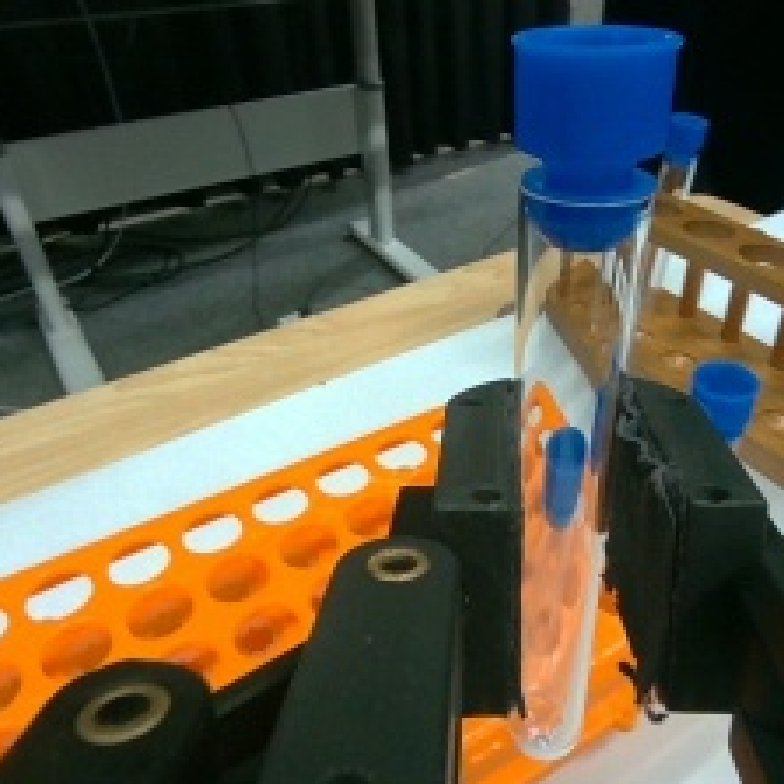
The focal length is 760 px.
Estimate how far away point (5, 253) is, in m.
1.879
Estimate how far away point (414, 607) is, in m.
0.065
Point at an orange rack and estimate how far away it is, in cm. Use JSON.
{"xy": [190, 589], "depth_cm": 21.8}
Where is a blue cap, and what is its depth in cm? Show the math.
Position in the image: (722, 386)
Edges: (698, 365), (747, 415)
Apparent span = √((747 - 698)² + (415 - 365)²) = 70 px
Physical span ≈ 1.7 cm
Depth = focal length · physical span / apparent span = 760 · 1.7 / 70 = 18.5 cm
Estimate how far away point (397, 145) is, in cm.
230.9
